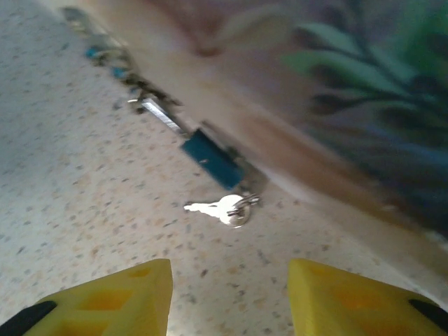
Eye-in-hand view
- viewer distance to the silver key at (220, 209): 121 millimeters
